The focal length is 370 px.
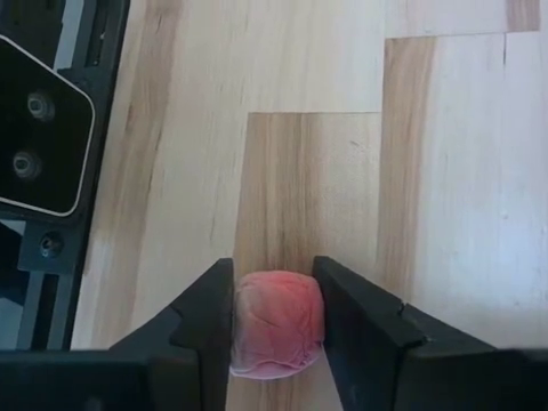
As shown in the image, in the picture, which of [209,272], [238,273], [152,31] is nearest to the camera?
[209,272]

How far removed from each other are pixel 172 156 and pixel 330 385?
87 millimetres

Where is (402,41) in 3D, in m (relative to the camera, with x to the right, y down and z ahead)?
(0.040, -0.052, 0.122)

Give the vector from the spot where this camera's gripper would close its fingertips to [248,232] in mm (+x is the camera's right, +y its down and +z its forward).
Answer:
(-9, -11, 8)

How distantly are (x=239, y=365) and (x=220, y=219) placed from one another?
4.7 centimetres

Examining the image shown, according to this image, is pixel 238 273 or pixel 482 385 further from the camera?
pixel 238 273

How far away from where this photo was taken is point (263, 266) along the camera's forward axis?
0.115 m

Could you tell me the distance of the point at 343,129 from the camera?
4.68 inches

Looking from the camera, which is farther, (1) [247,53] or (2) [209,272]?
(1) [247,53]

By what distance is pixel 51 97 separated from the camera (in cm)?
10.6

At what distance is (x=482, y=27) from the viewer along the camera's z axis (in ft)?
0.389

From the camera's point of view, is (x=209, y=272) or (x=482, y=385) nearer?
(x=482, y=385)

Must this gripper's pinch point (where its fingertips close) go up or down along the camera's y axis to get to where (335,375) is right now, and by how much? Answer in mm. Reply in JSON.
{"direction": "down", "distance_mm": 23}

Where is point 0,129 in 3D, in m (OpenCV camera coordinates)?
(-0.072, -0.020, 0.092)

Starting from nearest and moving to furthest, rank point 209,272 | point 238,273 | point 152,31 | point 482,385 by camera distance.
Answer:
point 482,385
point 209,272
point 238,273
point 152,31

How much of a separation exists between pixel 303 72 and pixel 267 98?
14mm

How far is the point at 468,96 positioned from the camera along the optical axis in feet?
0.378

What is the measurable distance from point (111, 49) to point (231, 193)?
0.248 feet

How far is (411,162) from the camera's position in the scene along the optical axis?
0.374 ft

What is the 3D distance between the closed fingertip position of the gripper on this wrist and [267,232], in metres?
0.013

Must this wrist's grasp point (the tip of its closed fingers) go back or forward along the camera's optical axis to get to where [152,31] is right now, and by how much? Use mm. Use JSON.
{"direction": "forward", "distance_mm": 28}

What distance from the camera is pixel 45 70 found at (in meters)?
0.103

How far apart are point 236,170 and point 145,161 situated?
0.111 ft

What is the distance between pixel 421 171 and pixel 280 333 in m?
0.063

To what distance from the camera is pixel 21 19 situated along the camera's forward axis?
106 millimetres

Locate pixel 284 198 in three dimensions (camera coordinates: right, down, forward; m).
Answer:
(0.003, -0.002, 0.118)

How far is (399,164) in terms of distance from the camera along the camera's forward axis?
114 mm
